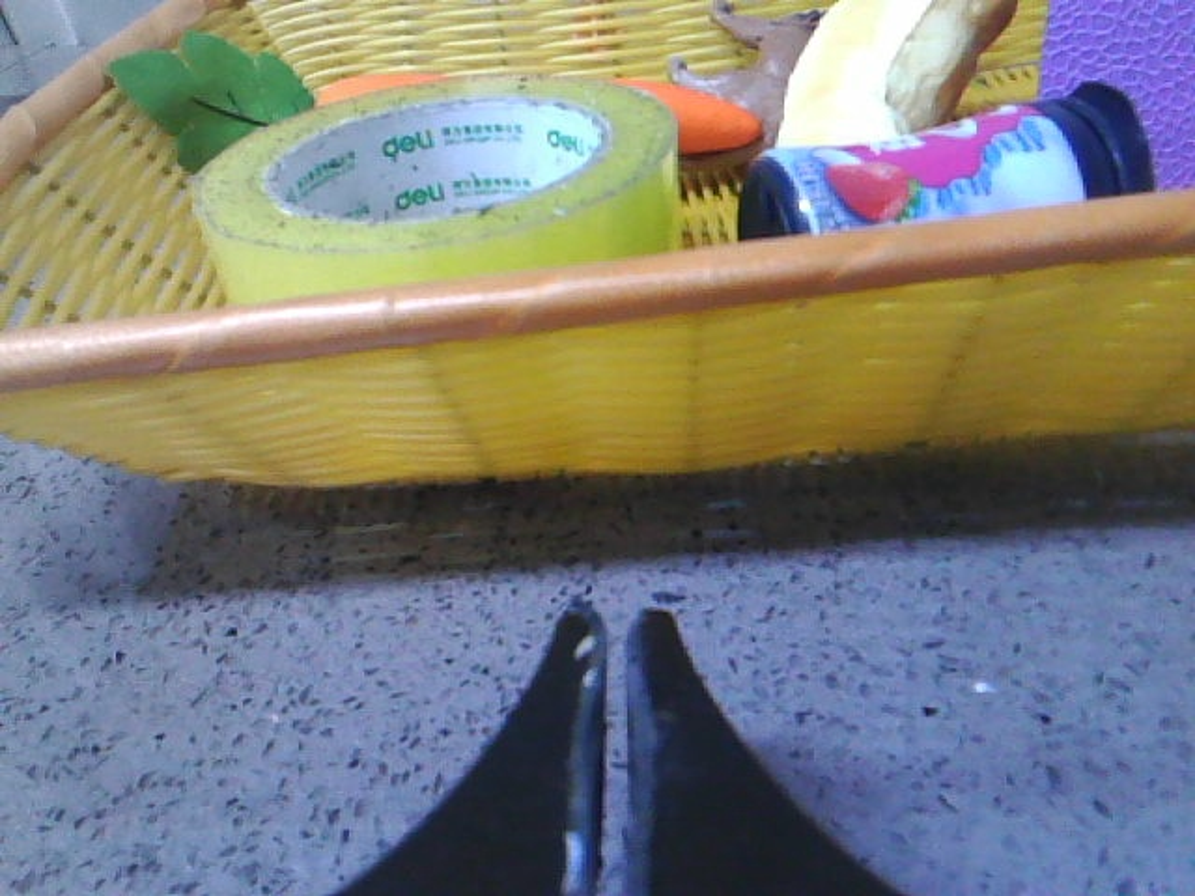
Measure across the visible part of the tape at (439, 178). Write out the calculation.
Real size ≈ 10.3 cm
Edges: (197, 210), (677, 151)
Size in pixels = sqrt((677 - 197)^2 + (210 - 151)^2) = 484 px
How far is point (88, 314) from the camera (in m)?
0.21
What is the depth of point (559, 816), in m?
0.07
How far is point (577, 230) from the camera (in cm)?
17.9
